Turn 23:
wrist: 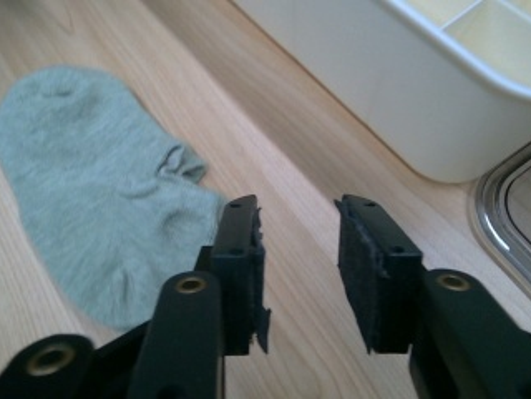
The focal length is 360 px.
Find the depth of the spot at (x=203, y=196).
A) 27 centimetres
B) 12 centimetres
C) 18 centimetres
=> C) 18 centimetres
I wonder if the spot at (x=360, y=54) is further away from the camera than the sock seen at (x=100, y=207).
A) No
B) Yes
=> A) No
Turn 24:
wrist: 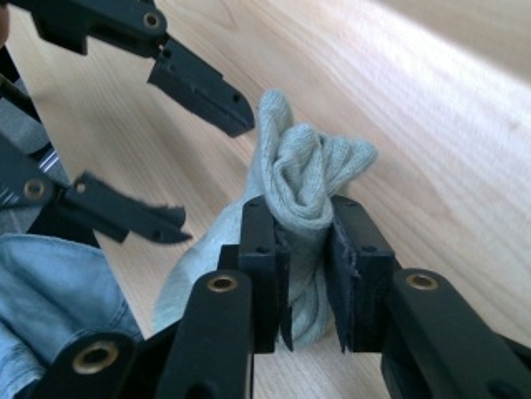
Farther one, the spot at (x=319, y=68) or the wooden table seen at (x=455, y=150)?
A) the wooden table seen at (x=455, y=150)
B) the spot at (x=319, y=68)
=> B) the spot at (x=319, y=68)
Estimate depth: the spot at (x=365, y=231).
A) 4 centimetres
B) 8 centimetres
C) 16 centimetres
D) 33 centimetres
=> B) 8 centimetres
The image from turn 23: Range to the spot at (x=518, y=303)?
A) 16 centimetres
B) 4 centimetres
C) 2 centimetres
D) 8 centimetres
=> A) 16 centimetres
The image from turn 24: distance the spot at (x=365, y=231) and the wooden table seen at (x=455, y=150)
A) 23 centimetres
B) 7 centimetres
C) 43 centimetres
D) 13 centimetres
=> B) 7 centimetres
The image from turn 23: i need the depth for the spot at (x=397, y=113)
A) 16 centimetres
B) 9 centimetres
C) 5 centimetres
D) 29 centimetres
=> A) 16 centimetres
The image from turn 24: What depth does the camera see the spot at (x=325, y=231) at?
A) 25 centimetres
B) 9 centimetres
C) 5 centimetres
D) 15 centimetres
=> B) 9 centimetres
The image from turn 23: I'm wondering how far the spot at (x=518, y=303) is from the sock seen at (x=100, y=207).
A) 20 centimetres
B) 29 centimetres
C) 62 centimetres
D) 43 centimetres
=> A) 20 centimetres
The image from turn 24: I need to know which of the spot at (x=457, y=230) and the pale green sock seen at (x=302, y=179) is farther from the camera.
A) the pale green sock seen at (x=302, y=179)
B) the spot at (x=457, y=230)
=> B) the spot at (x=457, y=230)
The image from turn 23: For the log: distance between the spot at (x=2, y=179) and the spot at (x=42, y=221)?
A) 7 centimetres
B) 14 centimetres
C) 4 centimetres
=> C) 4 centimetres
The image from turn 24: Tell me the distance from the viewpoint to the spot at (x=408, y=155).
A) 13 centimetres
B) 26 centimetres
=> A) 13 centimetres
